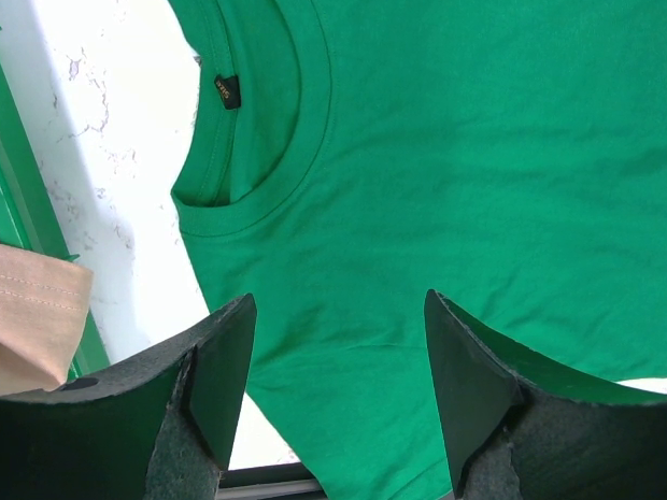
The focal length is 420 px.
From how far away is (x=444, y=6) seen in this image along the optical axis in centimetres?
25.4

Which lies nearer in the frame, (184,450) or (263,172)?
(184,450)

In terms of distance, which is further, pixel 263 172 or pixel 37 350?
pixel 263 172

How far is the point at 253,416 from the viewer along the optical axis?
0.304 meters

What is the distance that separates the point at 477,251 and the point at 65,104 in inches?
10.72

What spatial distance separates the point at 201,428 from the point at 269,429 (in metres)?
0.234

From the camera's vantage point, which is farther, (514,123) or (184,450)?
(514,123)

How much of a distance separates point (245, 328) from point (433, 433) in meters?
0.249

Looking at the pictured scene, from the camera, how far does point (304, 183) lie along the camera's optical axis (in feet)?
0.874

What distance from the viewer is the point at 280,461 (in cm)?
31.7

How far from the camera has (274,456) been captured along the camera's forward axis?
31.5 centimetres

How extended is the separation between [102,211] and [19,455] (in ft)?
0.784

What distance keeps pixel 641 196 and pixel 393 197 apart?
18.8 centimetres

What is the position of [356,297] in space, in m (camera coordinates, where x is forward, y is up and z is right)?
(0.291, -0.033, 0.016)

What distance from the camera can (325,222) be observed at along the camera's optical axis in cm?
27.5

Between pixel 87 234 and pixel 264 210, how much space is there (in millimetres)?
108

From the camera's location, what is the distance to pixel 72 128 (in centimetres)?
24.4

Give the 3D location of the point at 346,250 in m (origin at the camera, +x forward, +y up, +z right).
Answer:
(0.281, 0.000, 0.009)

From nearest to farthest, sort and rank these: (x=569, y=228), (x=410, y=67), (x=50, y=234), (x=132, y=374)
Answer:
(x=132, y=374), (x=50, y=234), (x=410, y=67), (x=569, y=228)

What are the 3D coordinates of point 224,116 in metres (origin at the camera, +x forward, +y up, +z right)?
(0.248, 0.078, -0.064)

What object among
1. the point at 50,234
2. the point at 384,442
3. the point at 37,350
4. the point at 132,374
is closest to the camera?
the point at 132,374

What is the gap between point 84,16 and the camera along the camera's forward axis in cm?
23.2

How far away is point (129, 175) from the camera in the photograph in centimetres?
25.4
